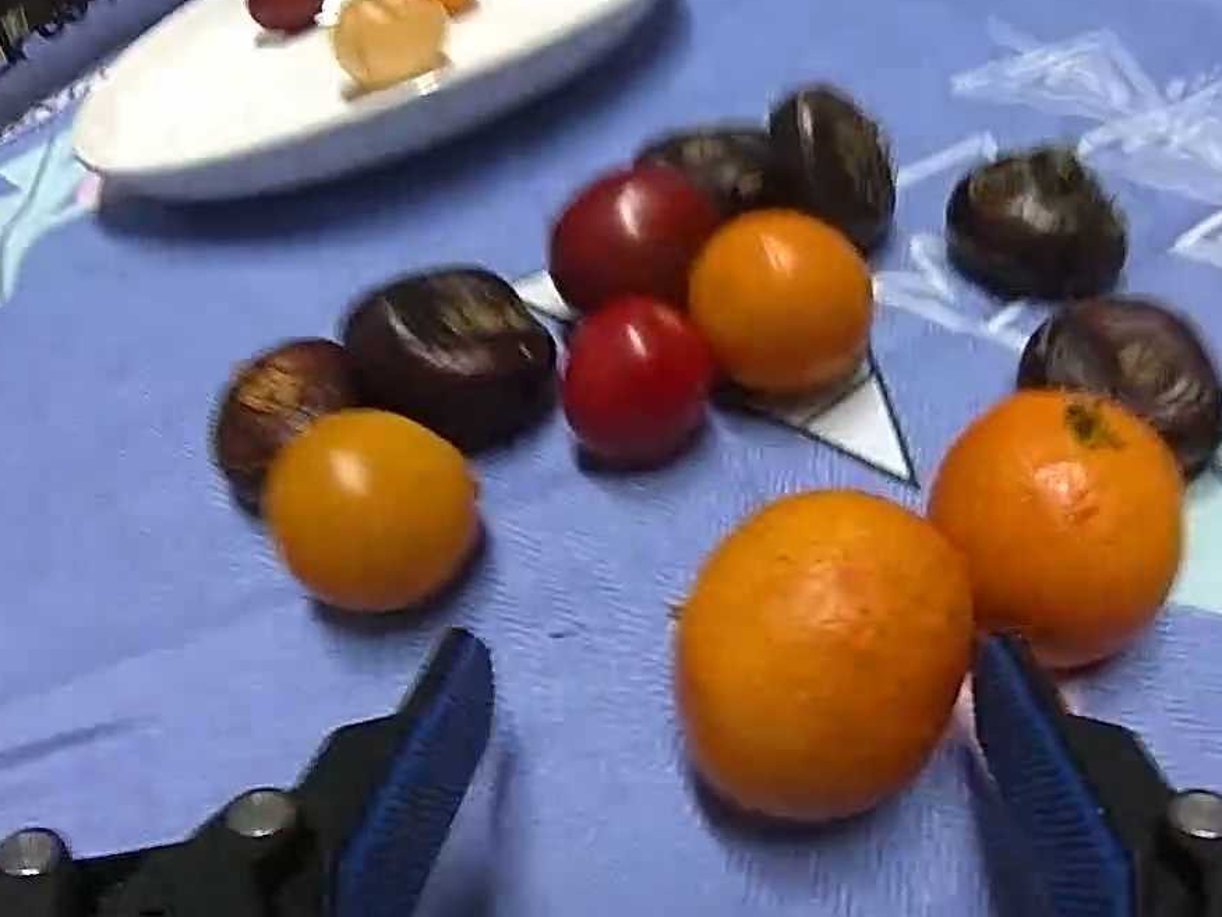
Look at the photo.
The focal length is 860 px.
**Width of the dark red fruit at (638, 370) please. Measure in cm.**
2.7 cm.

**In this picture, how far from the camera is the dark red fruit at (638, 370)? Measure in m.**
0.156 m.

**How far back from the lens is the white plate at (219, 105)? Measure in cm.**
29.7 cm.

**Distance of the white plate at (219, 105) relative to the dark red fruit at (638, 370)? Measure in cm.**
27.4 cm.

